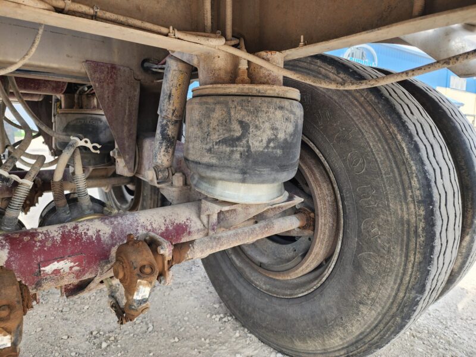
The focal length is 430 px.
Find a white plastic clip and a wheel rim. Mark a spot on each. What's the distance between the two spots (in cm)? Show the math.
White plastic clip: pixel (87, 144), depth: about 121.3 cm
Wheel rim: pixel (300, 252), depth: about 130.8 cm
Difference in the image plane: about 69.1 cm
Depth difference = 130.8 - 121.3 = 9.5 cm
Total distance = sqrt(difference in the image plane^2 + depth difference^2) = sqrt(69.1^2 + 9.5^2) = 69.7 cm
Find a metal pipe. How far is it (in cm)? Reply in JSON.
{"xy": [241, 235], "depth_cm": 110.1}
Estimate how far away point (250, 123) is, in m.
0.92
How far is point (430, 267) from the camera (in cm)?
100.5
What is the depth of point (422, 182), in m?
1.00
